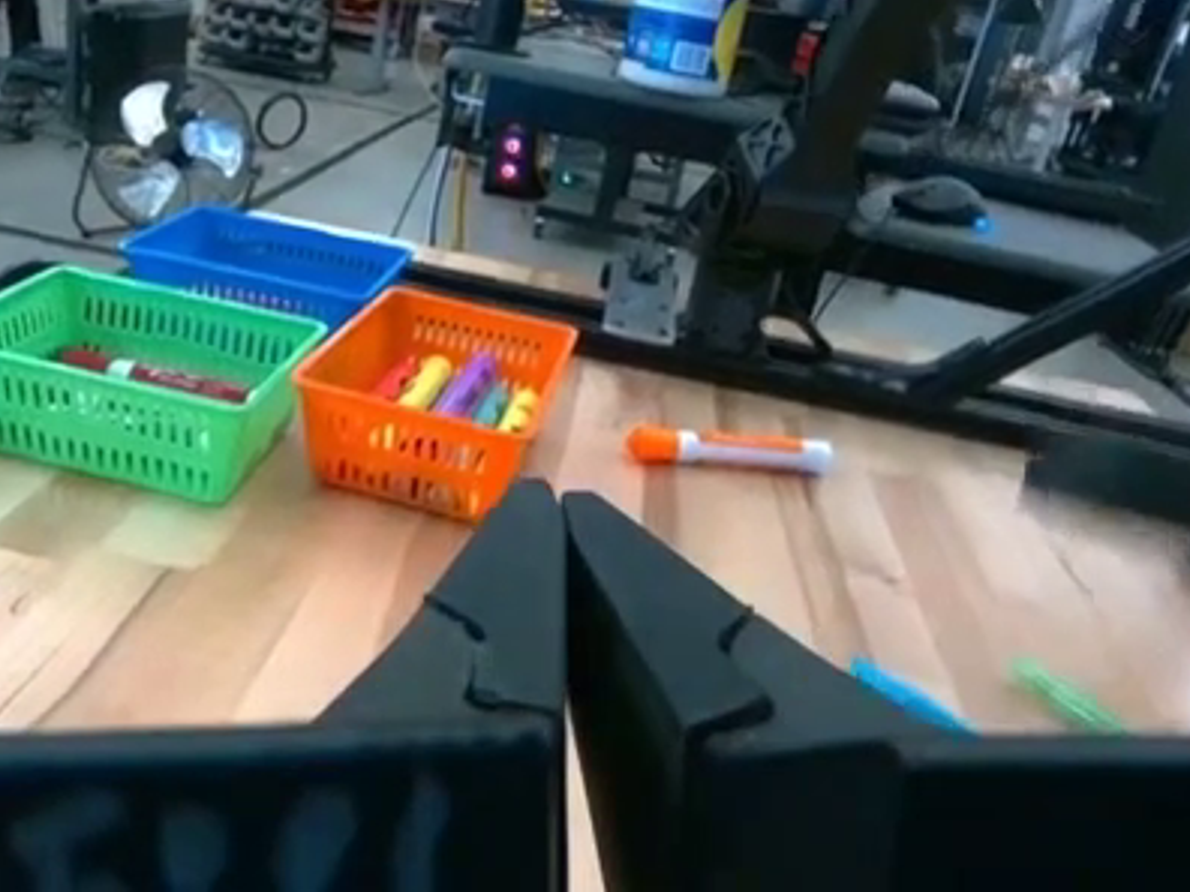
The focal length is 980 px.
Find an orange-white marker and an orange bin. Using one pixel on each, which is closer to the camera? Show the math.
Orange-white marker: pixel (656, 442), depth ≈ 53.3 cm
Orange bin: pixel (401, 455), depth ≈ 43.8 cm
Comparison: 43.8 < 53.3
Closer to the camera: orange bin
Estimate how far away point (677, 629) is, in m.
0.072
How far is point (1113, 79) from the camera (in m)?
4.016
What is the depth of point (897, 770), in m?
0.038
